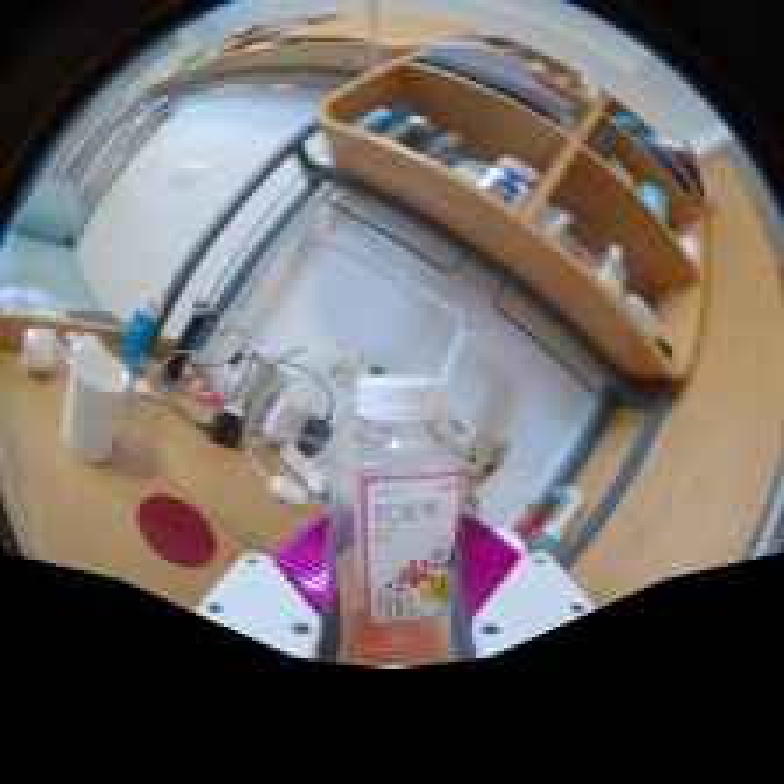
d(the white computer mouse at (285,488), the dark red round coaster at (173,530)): 20.0 centimetres.
